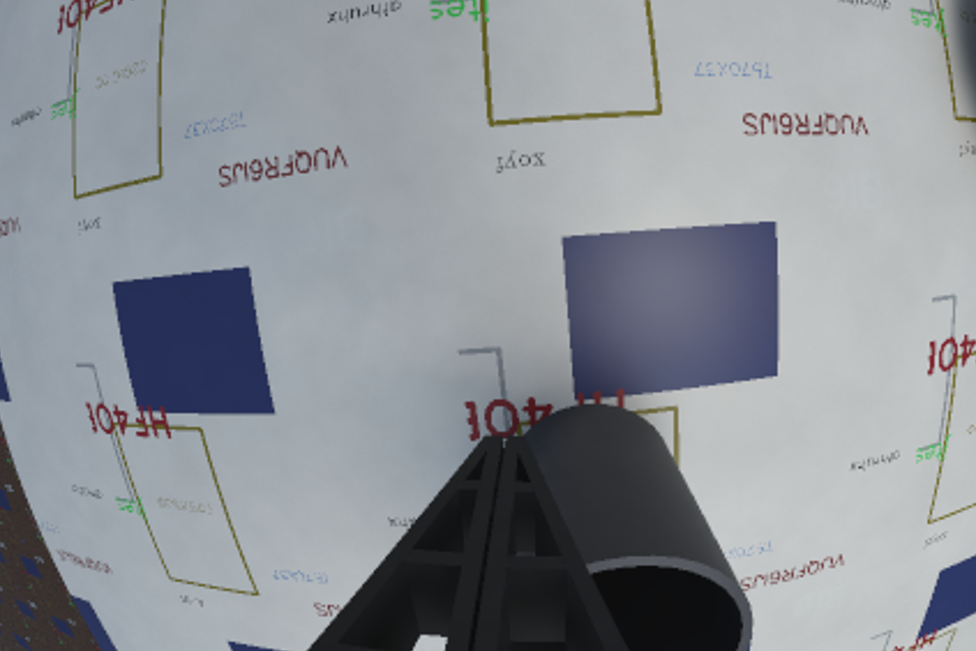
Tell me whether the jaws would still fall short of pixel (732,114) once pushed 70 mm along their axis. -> Yep
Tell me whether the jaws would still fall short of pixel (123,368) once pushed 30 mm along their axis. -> Yep
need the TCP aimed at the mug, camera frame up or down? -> Down
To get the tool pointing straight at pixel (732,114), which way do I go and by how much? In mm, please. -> Right: 83 mm; up: 83 mm
